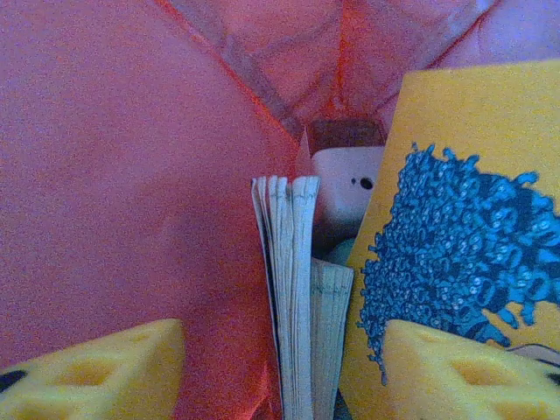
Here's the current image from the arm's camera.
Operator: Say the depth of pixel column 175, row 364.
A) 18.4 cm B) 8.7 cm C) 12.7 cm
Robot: B
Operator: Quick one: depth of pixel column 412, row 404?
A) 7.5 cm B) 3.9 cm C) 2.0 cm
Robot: A
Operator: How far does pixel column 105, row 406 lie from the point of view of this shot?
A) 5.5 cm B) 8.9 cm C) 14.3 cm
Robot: A
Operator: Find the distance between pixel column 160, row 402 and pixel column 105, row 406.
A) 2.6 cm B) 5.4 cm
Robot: A
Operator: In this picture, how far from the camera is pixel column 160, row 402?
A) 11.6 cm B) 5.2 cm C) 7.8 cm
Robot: C
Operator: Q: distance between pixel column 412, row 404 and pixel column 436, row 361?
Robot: 1.5 cm
